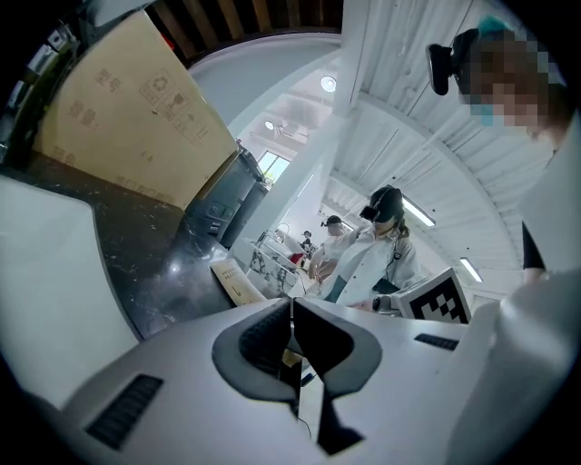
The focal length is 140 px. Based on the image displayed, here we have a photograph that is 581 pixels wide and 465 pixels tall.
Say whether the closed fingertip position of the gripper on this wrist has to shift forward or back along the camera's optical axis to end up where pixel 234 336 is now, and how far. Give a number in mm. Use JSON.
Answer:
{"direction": "back", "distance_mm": 55}

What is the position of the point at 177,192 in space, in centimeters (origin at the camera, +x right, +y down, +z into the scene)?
(-37.1, -13.1, 36.5)

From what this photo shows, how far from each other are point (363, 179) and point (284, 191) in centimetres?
214.9

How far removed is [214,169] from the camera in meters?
0.45

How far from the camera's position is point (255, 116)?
24.80 inches

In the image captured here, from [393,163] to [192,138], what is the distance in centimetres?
257.3

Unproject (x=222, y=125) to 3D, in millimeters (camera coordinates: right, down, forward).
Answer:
(-210, -329, 336)

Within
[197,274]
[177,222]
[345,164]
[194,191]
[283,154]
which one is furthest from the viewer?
[283,154]

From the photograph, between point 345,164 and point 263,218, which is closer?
point 263,218

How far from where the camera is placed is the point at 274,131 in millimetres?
5162

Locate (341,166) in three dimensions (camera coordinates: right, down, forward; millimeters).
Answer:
(1090, -1400, 2681)

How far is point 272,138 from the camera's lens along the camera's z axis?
518.5cm

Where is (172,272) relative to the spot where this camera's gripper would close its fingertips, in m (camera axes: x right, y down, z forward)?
(-0.162, 0.000, 0.033)

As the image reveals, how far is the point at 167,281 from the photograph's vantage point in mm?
125

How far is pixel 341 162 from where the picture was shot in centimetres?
255.0

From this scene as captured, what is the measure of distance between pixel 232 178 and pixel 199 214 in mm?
352

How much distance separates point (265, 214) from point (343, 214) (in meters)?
3.20

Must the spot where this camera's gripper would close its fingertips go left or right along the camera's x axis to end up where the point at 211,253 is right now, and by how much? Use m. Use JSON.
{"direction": "left", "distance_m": 0.180}

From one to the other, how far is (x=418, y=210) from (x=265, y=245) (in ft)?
7.95

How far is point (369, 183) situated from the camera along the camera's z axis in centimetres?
257.4

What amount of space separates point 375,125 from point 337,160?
3.842 feet

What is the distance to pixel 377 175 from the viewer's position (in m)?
2.26

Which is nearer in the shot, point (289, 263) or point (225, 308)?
point (225, 308)

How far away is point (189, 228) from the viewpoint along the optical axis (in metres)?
0.30

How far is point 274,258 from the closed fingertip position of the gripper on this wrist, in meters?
1.13

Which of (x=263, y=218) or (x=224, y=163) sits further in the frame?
(x=263, y=218)

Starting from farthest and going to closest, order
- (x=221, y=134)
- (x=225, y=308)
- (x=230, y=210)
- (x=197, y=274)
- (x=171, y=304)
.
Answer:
(x=230, y=210) → (x=221, y=134) → (x=197, y=274) → (x=225, y=308) → (x=171, y=304)
